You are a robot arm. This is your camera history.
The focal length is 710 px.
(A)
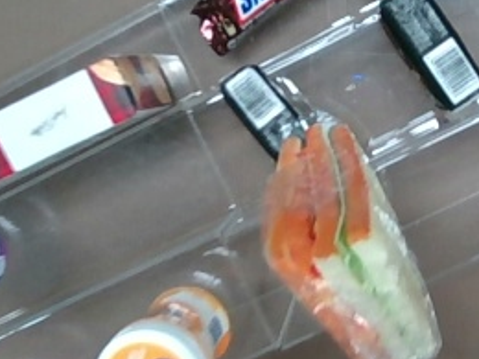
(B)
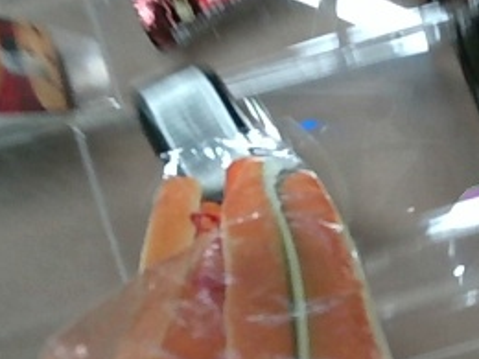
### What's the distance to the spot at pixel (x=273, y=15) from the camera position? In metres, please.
0.339 m.

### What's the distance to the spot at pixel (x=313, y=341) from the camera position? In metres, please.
0.116 m.

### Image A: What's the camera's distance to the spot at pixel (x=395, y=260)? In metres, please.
0.312 m.

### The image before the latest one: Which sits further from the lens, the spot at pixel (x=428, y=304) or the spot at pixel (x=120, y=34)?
The spot at pixel (x=120, y=34).

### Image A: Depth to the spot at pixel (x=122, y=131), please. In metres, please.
0.493 m.

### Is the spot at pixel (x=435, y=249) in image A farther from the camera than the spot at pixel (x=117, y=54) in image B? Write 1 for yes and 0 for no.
1

